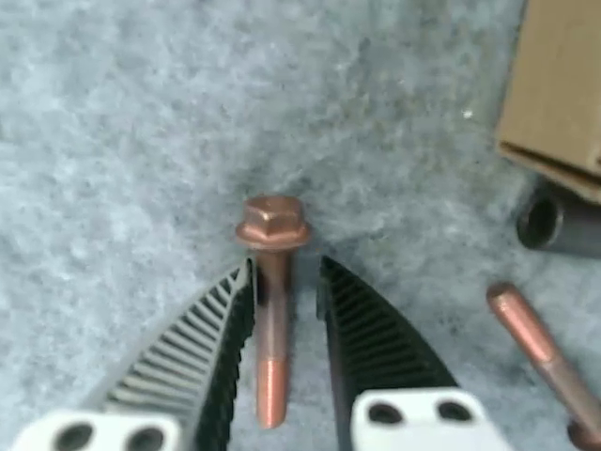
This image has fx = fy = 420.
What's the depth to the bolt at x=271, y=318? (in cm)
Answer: About 11.7 cm.
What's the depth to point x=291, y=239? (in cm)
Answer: About 10.7 cm.
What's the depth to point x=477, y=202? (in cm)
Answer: About 11.9 cm.
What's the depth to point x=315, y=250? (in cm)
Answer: About 12.0 cm.
